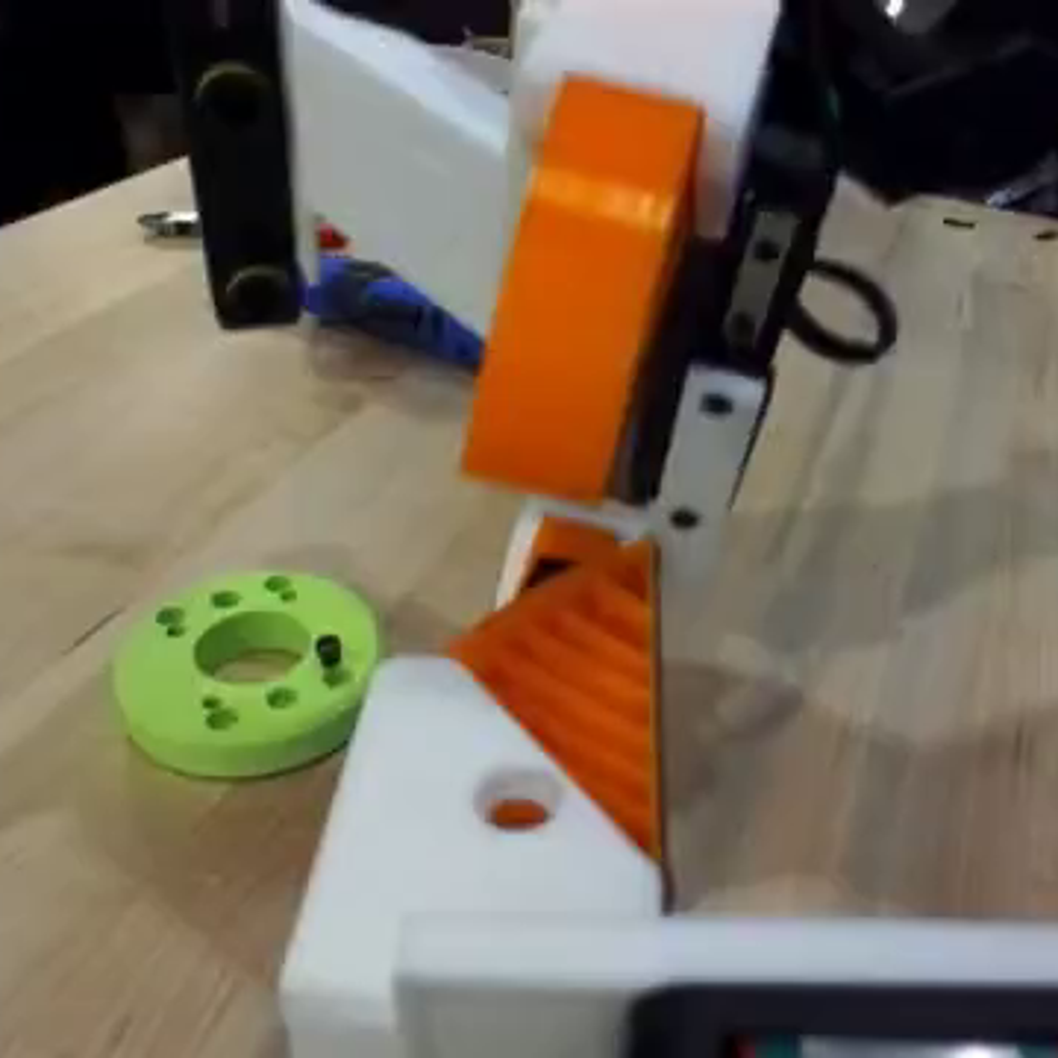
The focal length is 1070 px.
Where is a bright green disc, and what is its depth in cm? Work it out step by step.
Pixel: (233, 721)
Edges: (115, 691), (377, 658)
Apparent size = √((377 - 115)² + (691 - 658)²) = 264 px
True size ≈ 8.4 cm
Depth = focal length × true size / apparent size = 1070 × 8.4 / 264 = 34.0 cm
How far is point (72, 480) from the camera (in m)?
0.475
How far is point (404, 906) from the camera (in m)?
0.116
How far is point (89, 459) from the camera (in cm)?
48.8
